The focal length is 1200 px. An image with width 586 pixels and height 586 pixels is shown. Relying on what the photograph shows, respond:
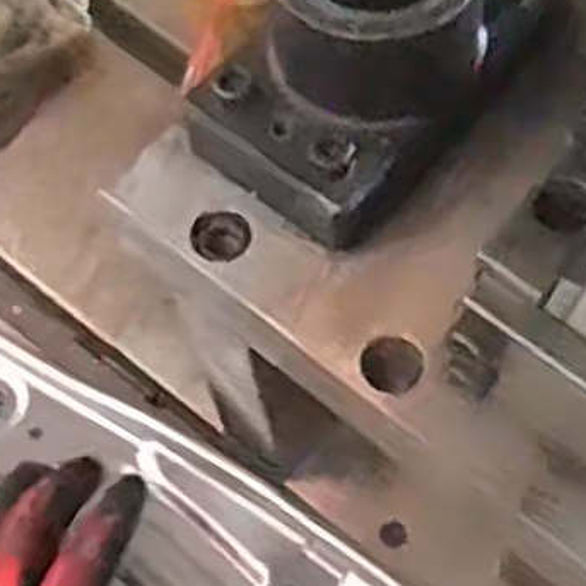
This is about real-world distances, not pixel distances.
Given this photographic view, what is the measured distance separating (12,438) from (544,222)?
1.149 ft

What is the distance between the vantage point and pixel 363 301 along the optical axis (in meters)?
0.411

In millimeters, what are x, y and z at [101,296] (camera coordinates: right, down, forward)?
(-105, 2, 687)

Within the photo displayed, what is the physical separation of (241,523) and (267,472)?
2.8 centimetres

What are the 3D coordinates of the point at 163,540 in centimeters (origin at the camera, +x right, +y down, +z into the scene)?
(-5.8, 11.2, 55.6)

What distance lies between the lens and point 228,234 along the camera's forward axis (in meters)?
0.431

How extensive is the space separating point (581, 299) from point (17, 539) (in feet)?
0.879

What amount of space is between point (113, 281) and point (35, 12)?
17.0 centimetres

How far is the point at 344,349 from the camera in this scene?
1.323ft

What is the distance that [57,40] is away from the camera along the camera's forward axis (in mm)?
729

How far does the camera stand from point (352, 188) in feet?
1.311

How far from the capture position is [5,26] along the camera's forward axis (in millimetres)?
720

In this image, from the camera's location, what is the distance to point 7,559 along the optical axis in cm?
49.4

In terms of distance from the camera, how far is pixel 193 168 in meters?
0.438

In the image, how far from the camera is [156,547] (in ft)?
1.818

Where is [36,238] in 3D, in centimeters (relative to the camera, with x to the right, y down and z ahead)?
(-14.5, -3.2, 70.9)

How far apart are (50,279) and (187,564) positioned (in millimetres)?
208
